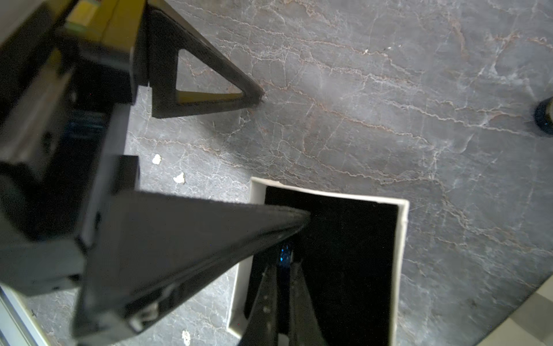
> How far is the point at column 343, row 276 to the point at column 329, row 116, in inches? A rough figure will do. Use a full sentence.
Between the point at column 343, row 276 and the point at column 329, row 116, the distance is 4 inches.
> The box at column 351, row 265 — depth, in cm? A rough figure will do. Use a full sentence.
The range from the camera to the box at column 351, row 265 is 13 centimeters.
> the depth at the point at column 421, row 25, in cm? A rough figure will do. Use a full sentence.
In this image, the depth of the point at column 421, row 25 is roughly 14 centimeters.
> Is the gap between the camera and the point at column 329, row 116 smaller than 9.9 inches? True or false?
True.
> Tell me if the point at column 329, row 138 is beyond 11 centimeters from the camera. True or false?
True.
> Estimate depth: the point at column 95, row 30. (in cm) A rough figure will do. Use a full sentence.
The z-distance from the camera to the point at column 95, row 30 is 7 centimeters.
